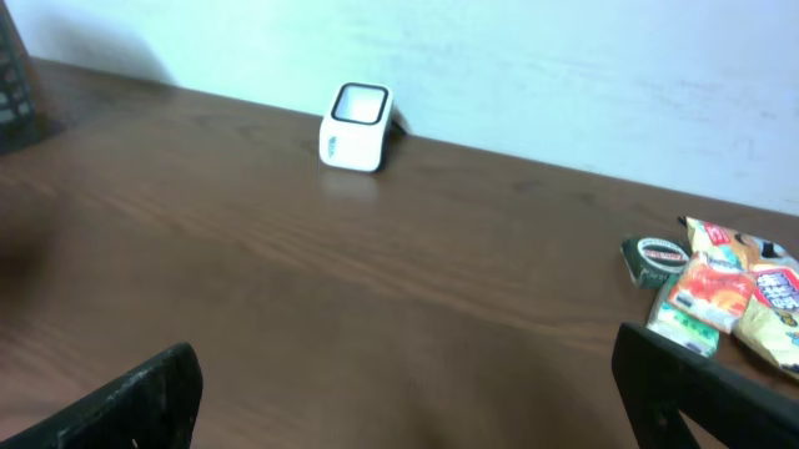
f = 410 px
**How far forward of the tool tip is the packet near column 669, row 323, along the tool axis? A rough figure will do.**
Something like 23 centimetres.

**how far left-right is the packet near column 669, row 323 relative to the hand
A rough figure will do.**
25 centimetres to the right or so.

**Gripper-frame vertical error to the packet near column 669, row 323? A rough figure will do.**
Go 17 centimetres down.

